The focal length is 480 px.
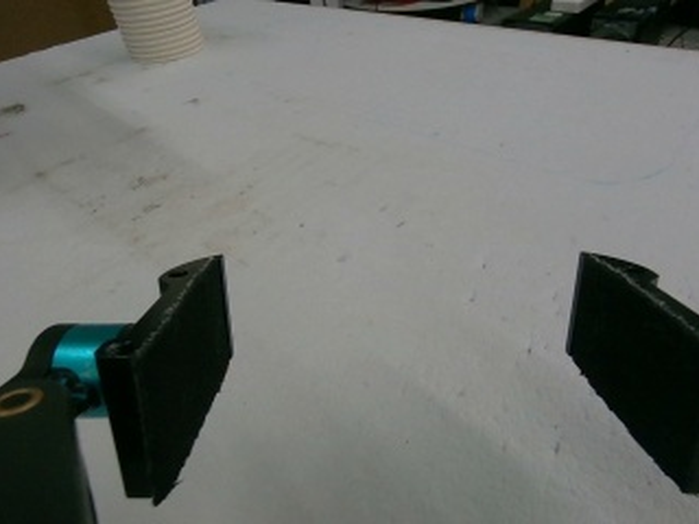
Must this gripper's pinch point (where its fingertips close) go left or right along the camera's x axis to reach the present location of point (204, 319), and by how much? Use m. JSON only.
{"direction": "left", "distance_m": 0.036}

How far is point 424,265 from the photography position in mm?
186

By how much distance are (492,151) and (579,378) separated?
14.3 centimetres

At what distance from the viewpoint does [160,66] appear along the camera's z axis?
41.6 cm

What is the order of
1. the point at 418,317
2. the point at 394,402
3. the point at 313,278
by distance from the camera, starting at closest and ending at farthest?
the point at 394,402, the point at 418,317, the point at 313,278

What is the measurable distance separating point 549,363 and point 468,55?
29.2 centimetres

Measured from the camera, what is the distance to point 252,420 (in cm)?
14.1

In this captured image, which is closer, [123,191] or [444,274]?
[444,274]

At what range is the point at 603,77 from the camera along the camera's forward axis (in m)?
0.31

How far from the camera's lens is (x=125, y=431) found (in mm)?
65

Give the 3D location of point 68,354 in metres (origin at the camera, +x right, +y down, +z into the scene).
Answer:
(-0.043, 0.014, 0.072)

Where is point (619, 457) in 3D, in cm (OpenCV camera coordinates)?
(7.0, 5.1, 12.3)

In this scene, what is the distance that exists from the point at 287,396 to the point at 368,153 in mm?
154

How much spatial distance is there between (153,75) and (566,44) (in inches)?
13.20

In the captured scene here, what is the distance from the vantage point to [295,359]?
0.16 meters

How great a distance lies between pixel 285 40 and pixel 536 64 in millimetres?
230

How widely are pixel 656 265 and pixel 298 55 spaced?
33.2cm

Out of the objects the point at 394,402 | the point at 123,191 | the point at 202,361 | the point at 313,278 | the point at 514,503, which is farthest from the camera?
the point at 123,191

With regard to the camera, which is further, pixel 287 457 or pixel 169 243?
pixel 169 243

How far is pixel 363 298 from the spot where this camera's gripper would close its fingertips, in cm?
6.4

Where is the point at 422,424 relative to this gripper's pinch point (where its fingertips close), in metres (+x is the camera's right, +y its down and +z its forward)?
(0.012, 0.040, 0.023)

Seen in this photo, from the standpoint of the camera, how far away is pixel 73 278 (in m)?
0.20

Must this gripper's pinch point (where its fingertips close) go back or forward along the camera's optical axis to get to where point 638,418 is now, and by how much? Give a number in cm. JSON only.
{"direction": "back", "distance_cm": 3.2}

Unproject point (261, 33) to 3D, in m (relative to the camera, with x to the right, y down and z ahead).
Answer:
(-0.087, -0.226, 0.468)

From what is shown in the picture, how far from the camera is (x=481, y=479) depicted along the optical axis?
0.12 m

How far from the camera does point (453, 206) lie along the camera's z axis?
0.21m

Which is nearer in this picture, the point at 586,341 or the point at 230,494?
the point at 586,341
